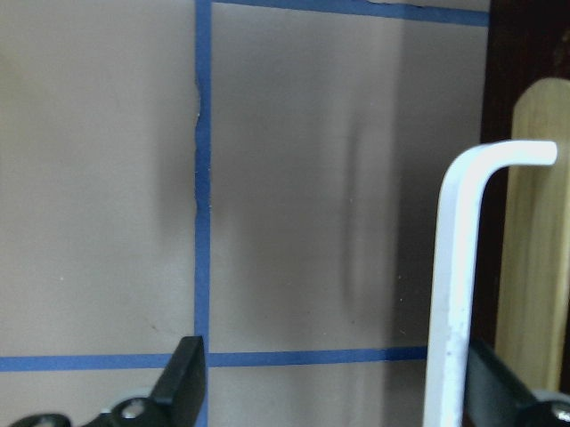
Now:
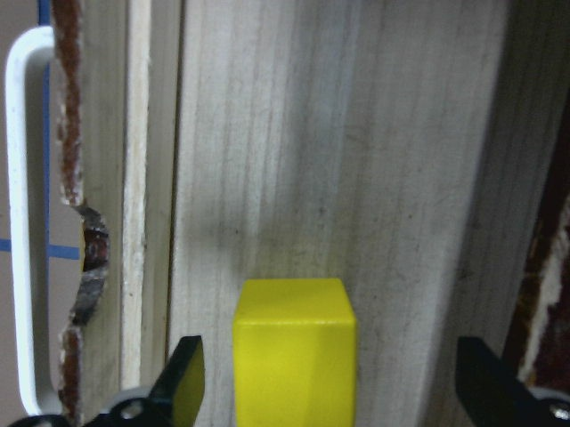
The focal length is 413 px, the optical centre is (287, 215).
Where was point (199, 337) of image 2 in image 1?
on the gripper
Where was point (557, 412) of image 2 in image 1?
on the gripper
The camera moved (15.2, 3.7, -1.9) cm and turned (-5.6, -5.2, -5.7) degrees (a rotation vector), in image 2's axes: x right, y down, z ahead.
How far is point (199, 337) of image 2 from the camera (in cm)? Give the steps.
Match in image 1: it moves with the camera, so can't triangulate
Estimated depth ~ 14.4 cm
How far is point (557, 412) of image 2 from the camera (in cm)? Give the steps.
Match in image 1: it moves with the camera, so can't triangulate
Estimated depth ~ 9.8 cm
